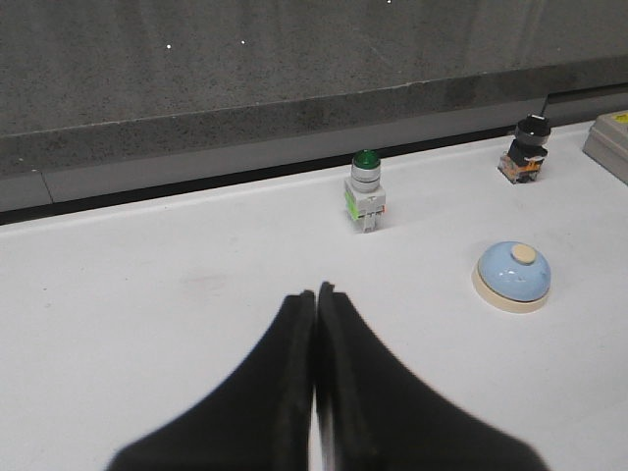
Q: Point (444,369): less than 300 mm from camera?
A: No.
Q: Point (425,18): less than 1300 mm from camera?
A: Yes.
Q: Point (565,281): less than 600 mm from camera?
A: Yes.
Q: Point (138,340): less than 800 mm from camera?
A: Yes.
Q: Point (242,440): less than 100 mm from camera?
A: Yes.
